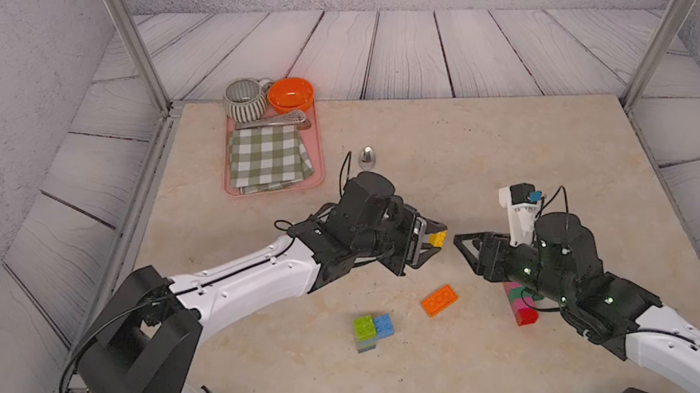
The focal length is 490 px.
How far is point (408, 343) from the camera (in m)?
0.86
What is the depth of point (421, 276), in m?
0.94
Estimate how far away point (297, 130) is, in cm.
116.9
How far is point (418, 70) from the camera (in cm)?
120.7
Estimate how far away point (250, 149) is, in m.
1.13
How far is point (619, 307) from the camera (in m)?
0.58
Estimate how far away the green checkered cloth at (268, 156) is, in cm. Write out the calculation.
Physical size: about 18.1 cm
Edges: (228, 164), (308, 148)
Apparent size = sqrt((308 - 228)^2 + (164 - 148)^2) = 82 px
Depth = focal length * physical size / apparent size = 490 * 18.1 / 82 = 108.2 cm
